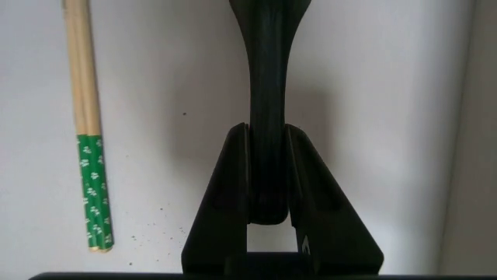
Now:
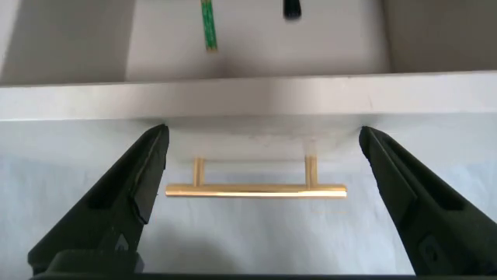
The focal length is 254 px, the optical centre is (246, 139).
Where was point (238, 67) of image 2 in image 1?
out of view
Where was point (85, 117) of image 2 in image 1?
out of view
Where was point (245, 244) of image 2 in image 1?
out of view
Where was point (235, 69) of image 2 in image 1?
out of view
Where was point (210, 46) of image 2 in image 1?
out of view
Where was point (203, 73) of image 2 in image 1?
out of view
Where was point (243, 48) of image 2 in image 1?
out of view
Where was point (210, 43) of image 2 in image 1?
out of view
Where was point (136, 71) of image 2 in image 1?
out of view
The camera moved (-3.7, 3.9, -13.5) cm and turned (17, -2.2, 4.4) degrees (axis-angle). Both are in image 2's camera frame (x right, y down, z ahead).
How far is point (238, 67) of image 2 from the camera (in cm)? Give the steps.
In image 1: out of view, so can't triangulate
Depth by eye ≈ 28.2 cm
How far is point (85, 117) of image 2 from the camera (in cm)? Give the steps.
In image 1: out of view, so can't triangulate
Depth by eye ≈ 11.4 cm
